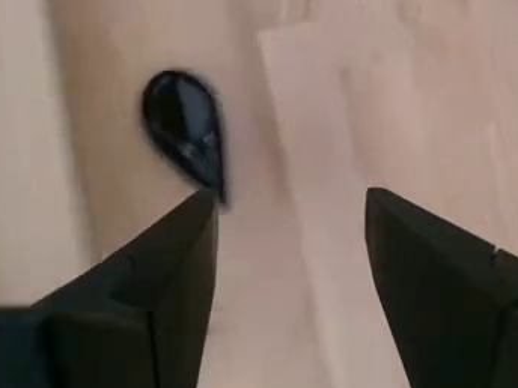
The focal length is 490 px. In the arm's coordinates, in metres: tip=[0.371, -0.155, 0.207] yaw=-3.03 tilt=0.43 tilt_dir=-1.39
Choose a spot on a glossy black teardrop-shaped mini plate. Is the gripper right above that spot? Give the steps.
Glossy black teardrop-shaped mini plate: at (184, 125)
Where the gripper would land: (278, 185)
Gap right in the picture ≈ -0.060 m
Gap up in the picture ≈ 0.039 m
Picture right, in the arm's axes = (cos(yaw), sin(yaw)) = (cos(-3.03), sin(-3.03)) = (-0.994, -0.111)
Picture up, in the arm's axes = (-sin(yaw), cos(yaw)) = (0.111, -0.994)
Move = gap right · picture right + gap up · picture up = -0.060 · (-0.994, -0.111) + 0.039 · (0.111, -0.994) = (0.064, -0.032) m
Goal = tip + move = (0.371, -0.155) + (0.064, -0.032) = (0.435, -0.187) m
Distance to move = √(0.064² + (-0.032)²) = 0.072 m
Lined up (within 0.02 m)? 0.072 ≥ 0.02, so no
